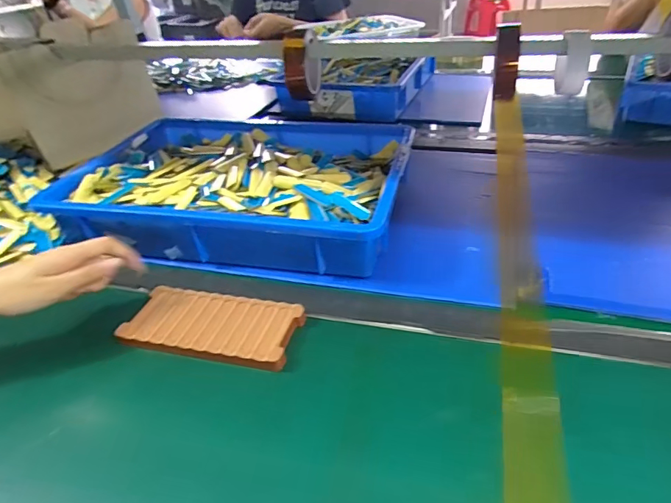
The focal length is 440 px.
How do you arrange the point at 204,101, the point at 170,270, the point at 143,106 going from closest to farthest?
the point at 170,270
the point at 143,106
the point at 204,101

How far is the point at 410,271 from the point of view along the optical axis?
20.34 inches

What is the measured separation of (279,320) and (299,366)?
56mm

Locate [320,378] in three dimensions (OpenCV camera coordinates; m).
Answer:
(-0.013, 0.114, 0.399)

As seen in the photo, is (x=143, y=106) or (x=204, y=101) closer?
(x=143, y=106)

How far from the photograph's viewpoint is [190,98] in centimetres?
121.7

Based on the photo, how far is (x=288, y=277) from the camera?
1.705 feet

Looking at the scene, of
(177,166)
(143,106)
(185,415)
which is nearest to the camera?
(185,415)

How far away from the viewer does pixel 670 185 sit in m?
0.713

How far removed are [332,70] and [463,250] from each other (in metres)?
0.665

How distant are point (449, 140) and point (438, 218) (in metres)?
0.265

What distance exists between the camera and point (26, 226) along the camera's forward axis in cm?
66.7

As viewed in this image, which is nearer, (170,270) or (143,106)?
(170,270)

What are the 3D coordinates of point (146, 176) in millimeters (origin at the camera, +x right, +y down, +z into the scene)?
(-262, -105, 644)

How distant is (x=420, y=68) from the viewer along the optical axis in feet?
3.361

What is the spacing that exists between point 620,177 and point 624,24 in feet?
2.552

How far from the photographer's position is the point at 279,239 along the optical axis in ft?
1.602

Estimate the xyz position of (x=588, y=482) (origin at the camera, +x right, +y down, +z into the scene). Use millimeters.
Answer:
(185, 169, 309)

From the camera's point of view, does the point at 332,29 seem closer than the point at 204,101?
No

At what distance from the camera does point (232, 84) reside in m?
1.253

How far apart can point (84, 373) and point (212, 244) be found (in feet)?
0.594

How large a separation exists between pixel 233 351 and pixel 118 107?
666 millimetres

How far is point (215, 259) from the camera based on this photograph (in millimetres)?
554
